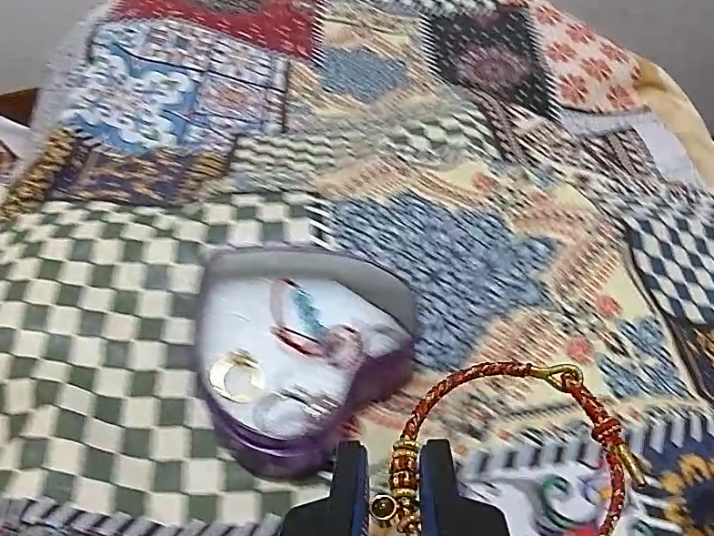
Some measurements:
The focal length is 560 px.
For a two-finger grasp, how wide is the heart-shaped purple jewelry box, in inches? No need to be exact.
4
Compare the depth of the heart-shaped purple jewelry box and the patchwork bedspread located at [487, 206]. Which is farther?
patchwork bedspread
